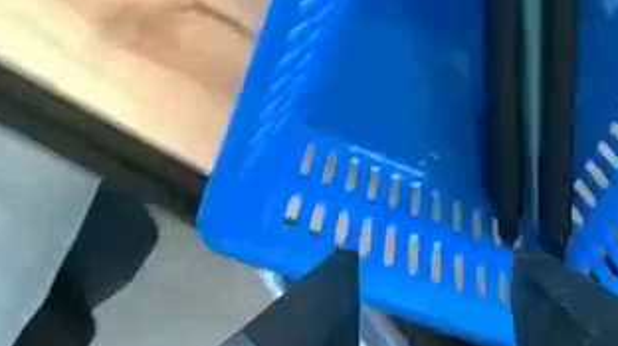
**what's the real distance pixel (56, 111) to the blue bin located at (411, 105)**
11.1 centimetres

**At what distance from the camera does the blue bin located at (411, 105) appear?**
19.9 centimetres

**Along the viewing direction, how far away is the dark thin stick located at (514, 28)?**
17.0 centimetres

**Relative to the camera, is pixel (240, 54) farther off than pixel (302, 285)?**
Yes

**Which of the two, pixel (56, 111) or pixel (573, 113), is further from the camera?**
Pixel (56, 111)

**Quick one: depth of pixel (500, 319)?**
18.5 centimetres

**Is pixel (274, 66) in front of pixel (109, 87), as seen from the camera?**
Yes

